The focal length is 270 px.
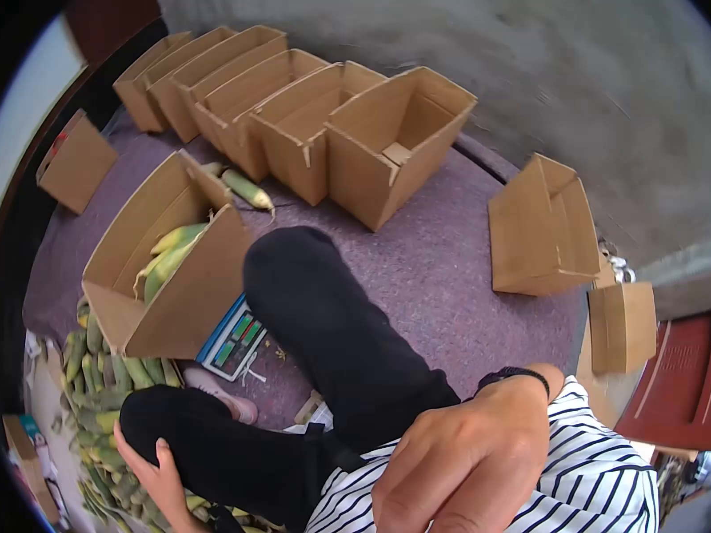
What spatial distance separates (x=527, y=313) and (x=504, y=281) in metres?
0.158

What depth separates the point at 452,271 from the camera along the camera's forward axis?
77.5 centimetres

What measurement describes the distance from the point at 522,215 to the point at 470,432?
30.69 inches

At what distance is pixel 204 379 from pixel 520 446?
780 millimetres

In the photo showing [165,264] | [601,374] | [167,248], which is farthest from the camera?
[601,374]

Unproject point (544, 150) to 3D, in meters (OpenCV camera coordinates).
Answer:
(0.611, -0.395, 0.684)

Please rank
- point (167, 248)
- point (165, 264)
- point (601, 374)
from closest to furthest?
point (165, 264) → point (167, 248) → point (601, 374)

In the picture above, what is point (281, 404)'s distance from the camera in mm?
656

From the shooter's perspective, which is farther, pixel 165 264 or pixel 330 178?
pixel 330 178

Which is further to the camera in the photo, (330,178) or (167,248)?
(330,178)

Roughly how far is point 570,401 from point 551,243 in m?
0.606

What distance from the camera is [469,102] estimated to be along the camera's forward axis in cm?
57.4

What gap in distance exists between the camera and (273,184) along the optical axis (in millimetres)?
814

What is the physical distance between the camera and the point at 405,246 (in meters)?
0.795

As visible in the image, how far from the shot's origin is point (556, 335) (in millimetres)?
724

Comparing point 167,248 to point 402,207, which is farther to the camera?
point 402,207

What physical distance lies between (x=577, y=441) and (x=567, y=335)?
32.04 inches

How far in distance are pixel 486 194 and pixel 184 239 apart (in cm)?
91.2

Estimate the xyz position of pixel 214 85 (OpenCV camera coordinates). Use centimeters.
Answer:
(-40.1, -49.7, 55.6)

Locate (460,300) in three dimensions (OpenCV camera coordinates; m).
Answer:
(0.304, 0.098, 0.752)

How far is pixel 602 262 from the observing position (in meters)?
0.840

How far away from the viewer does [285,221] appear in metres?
0.776

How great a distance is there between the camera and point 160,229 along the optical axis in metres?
0.502
